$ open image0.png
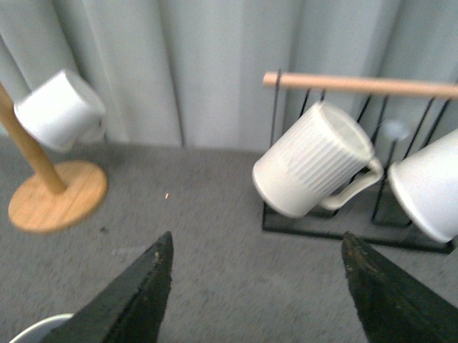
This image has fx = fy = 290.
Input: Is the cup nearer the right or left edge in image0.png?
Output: right
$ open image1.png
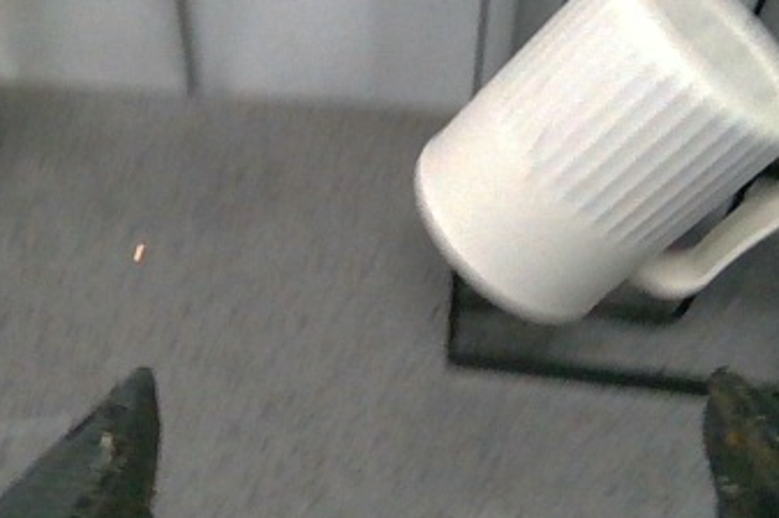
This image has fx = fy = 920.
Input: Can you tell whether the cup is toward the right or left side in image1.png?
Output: right
